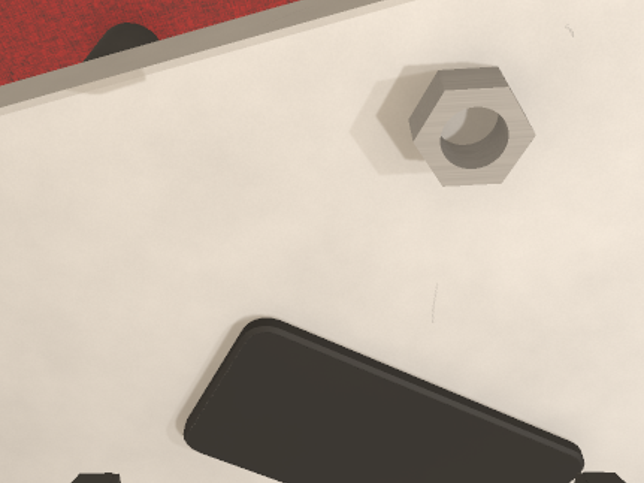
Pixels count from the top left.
- the nut near 478,154 camera depth (mm): 243
- the surface at 141,3 camera depth (mm): 1007
- the phone near 377,438 distance from the surface at 141,3 (mm): 839
- distance between the nut near 478,154 and the surface at 211,313 (mm): 118
- the surface at 160,48 / the surface at 221,29 distance (mm): 21
- the phone near 377,438 depth (mm): 316
- distance from the surface at 311,250 to the surface at 490,337 (mm): 80
- measured depth of the surface at 211,313 (mm): 291
